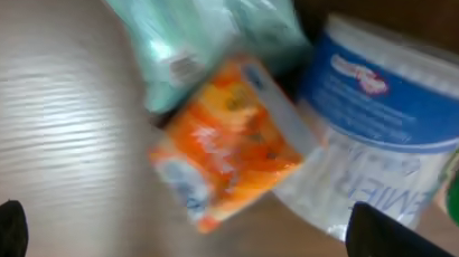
**Question:** Distance, please: fingertips to the small orange packet at (x=237, y=142). A rough figure will do. Say it as you would aloud.
**Answer:** Seven centimetres.

**Question:** Distance, please: fingertips to the white-lidded jar at (x=396, y=100). A rough figure will do. Say it as you would aloud.
**Answer:** Ten centimetres.

